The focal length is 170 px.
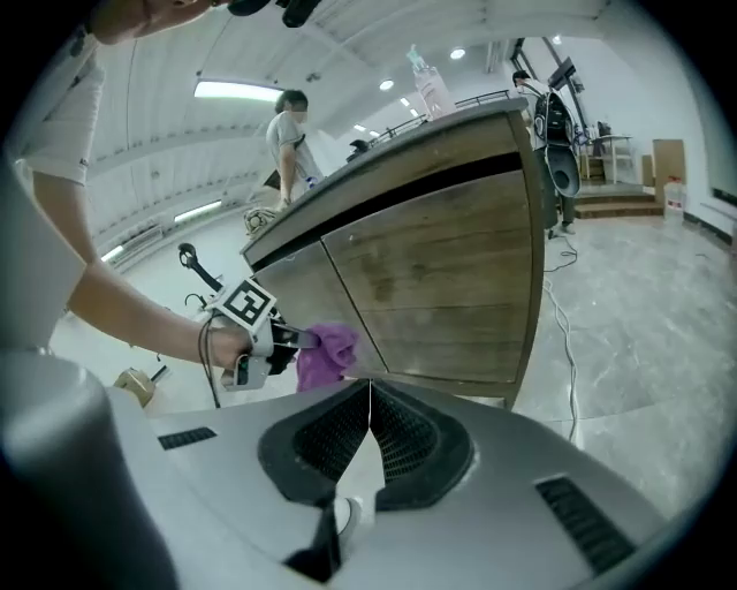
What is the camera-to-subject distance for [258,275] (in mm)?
561

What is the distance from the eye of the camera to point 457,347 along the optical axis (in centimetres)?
35.9

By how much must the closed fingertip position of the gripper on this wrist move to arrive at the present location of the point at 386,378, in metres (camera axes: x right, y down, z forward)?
(0.060, 0.231, 0.460)

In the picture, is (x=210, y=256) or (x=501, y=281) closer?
(x=501, y=281)

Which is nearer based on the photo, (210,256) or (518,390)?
(518,390)

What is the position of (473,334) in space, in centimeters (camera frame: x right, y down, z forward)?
(20.9, 7.9, 32.1)

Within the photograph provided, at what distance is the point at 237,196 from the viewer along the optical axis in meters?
3.580

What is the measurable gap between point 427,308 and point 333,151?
3793 mm

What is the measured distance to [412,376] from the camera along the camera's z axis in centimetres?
49.5

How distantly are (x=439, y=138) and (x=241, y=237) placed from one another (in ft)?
18.705

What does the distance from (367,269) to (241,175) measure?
15.997ft

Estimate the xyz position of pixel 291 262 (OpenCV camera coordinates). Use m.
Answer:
(-0.211, -0.090, 0.440)

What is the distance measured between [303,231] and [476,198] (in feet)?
1.087

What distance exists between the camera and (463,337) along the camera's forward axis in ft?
1.104

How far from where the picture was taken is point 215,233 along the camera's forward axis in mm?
3644

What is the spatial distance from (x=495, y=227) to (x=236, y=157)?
14.106ft

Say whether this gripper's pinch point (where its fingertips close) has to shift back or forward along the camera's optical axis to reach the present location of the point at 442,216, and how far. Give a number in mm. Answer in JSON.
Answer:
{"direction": "forward", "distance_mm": 126}

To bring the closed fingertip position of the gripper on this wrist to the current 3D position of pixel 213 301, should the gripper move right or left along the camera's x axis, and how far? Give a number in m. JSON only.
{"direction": "left", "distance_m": 0.217}

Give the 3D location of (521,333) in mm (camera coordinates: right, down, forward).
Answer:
(285, 72, 269)

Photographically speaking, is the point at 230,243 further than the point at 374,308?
Yes

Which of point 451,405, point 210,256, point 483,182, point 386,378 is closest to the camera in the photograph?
point 451,405

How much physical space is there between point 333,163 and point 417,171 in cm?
354.6

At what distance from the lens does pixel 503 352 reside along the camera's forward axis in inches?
12.15

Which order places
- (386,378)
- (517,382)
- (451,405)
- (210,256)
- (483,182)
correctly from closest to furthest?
(451,405) → (483,182) → (517,382) → (386,378) → (210,256)

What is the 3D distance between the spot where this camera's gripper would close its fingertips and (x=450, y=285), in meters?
0.244

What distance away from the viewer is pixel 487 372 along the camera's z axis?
35.9 cm

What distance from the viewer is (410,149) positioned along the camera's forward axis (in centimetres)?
19.5
